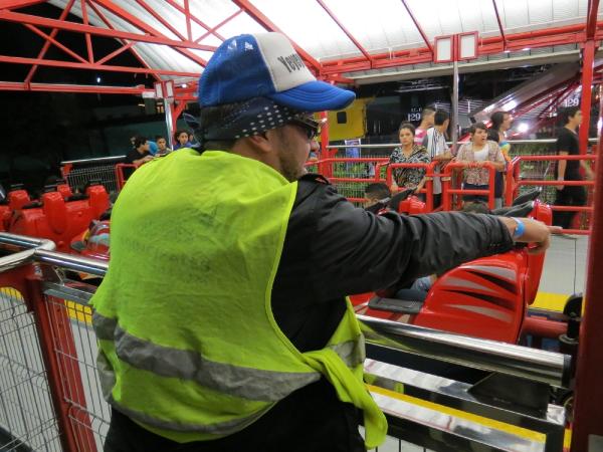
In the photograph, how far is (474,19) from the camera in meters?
9.38

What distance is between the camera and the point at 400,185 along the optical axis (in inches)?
233

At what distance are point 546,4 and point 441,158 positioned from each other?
5.08 metres

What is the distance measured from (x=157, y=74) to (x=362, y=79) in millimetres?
5638

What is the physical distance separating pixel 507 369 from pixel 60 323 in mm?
1808

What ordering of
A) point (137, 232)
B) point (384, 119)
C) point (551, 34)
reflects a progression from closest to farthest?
point (137, 232) < point (551, 34) < point (384, 119)

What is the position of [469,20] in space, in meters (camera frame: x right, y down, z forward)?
(3.47, -4.24, 9.45)

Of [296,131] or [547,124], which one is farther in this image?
[547,124]

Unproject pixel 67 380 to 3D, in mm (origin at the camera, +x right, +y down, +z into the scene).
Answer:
(-1034, 682, 2025)

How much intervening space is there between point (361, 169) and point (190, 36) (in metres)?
4.42

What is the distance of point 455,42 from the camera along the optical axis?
6309 millimetres

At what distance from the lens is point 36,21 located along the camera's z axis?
22.4ft

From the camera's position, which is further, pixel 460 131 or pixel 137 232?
pixel 460 131

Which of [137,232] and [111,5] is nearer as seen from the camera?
[137,232]

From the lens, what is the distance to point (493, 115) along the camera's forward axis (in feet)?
21.7

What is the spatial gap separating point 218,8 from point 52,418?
1122 centimetres

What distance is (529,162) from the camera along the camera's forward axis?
24.6 ft

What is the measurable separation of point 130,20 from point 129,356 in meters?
10.4

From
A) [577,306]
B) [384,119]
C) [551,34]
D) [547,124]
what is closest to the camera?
[577,306]

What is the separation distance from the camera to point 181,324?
838 millimetres

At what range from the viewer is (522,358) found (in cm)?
98

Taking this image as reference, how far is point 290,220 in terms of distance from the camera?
817 mm

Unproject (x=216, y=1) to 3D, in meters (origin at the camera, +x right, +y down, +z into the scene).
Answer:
(-2.06, -5.46, 11.13)
